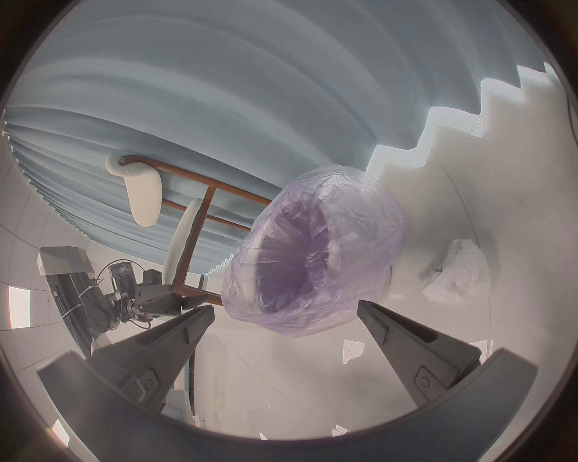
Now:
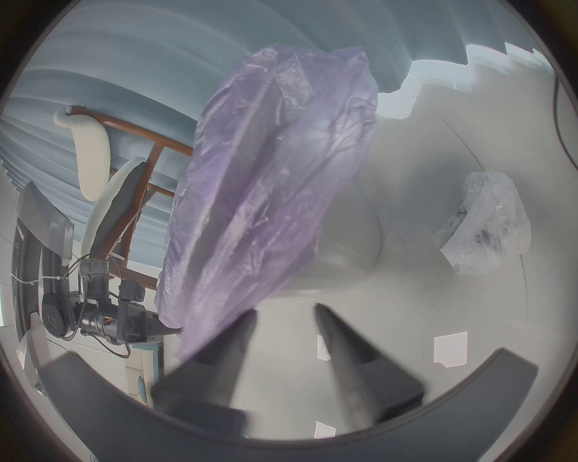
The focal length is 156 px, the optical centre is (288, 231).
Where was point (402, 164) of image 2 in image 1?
[412, 216]
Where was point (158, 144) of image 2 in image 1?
[211, 187]
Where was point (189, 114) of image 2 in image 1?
[240, 168]
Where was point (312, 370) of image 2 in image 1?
[341, 363]
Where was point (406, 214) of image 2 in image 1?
[411, 258]
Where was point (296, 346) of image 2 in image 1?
[330, 346]
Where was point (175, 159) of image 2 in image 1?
[223, 194]
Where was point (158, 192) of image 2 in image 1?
[208, 218]
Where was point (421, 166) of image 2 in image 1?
[426, 220]
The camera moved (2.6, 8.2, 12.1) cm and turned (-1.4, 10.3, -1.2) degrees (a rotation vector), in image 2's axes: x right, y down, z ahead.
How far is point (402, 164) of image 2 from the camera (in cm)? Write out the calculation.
Match in image 1: (412, 216)
Lens distortion: too large to triangulate
Depth by eye ≈ 22.7 cm
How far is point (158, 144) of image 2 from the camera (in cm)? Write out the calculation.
Match in image 1: (211, 187)
Lens distortion: too large to triangulate
Depth by eye ≈ 34.7 cm
